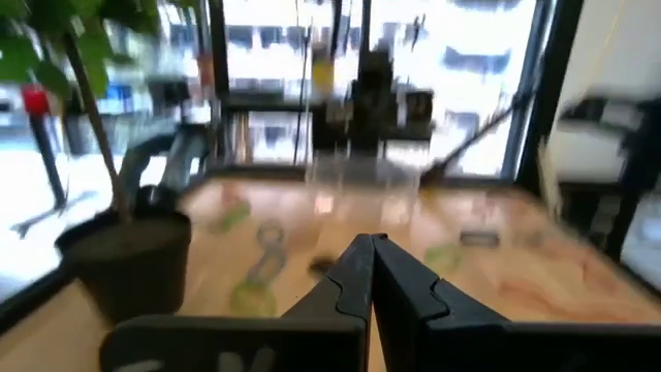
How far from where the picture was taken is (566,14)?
23.42 inches

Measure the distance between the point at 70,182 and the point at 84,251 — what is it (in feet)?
11.165

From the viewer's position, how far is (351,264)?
0.261 ft

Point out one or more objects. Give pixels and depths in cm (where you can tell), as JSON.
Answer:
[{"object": "plant pot", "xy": [130, 257], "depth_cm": 29.4}, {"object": "rubber bands", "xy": [271, 237]}]

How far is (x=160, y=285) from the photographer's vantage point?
33.1cm

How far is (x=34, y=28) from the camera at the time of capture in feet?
0.717

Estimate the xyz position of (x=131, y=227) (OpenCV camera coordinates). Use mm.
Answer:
(-222, 42, 365)

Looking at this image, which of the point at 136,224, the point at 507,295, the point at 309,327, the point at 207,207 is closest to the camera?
the point at 309,327

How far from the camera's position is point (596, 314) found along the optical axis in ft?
1.221

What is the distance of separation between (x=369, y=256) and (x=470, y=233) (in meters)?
0.513

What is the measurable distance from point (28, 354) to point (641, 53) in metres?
0.986

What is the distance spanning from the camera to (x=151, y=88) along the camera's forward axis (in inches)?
87.32

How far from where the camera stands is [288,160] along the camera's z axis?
34.22 inches

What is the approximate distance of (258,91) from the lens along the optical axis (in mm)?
1104

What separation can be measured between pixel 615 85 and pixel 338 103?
0.541 meters

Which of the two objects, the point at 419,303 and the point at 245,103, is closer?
the point at 419,303

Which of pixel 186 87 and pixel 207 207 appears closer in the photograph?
pixel 207 207

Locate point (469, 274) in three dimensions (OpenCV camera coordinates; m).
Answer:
(0.180, 0.112, 0.441)
